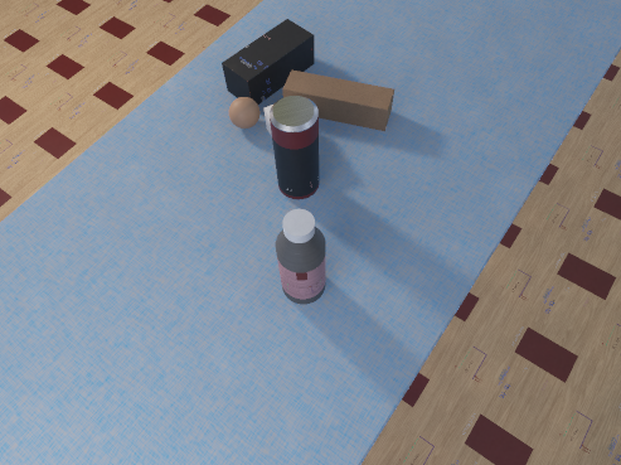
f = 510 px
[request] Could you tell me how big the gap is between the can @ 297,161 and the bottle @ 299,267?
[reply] 9 cm
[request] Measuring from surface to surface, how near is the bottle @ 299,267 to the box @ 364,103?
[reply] 23 cm
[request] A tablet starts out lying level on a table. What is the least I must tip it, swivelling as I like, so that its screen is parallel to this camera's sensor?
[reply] 31°
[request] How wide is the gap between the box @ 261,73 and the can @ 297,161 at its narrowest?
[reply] 12 cm
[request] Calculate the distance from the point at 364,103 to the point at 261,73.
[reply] 15 cm
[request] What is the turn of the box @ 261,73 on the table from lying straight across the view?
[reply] 46°
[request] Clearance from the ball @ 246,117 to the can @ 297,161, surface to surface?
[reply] 8 cm
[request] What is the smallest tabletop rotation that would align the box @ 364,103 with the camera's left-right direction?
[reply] 17°
